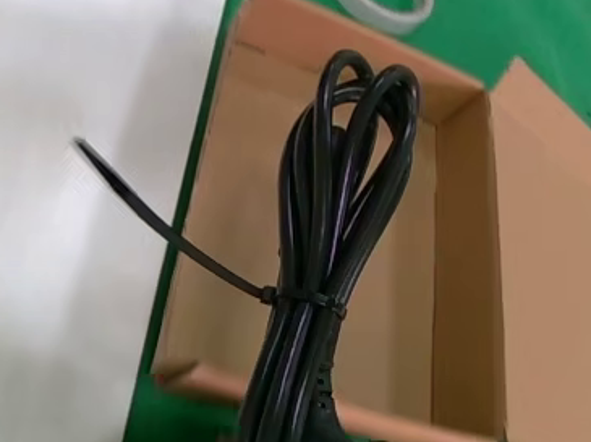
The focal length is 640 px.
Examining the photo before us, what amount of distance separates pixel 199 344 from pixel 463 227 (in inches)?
7.60

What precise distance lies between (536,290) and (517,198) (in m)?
0.062

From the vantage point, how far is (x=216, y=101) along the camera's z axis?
36.4 centimetres

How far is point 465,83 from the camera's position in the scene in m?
0.441

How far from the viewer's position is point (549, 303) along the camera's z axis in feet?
1.363

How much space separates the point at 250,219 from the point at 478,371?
6.23 inches

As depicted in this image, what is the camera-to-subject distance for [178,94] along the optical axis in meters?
0.382

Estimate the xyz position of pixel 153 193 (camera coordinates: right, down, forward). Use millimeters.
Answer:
(-79, -15, 349)

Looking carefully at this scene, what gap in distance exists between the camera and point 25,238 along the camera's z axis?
0.308 meters

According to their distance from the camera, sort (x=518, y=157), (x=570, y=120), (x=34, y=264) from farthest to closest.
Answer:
(x=570, y=120) → (x=518, y=157) → (x=34, y=264)

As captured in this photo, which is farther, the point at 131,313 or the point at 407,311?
the point at 407,311

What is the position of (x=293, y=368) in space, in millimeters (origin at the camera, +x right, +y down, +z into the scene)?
(0, 35, 151)

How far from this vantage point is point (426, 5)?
506 millimetres

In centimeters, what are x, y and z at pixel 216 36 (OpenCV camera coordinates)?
(-5.2, -12.1, 41.3)

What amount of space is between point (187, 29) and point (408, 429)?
272mm

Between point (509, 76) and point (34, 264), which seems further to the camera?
point (509, 76)

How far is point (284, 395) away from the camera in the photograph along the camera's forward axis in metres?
0.148

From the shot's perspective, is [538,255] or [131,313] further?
[538,255]

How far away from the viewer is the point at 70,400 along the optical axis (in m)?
0.290

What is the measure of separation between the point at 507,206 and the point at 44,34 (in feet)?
0.986

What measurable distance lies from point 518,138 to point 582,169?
0.096 meters

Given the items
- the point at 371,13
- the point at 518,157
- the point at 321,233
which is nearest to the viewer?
the point at 321,233

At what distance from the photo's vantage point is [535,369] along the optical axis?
0.380m
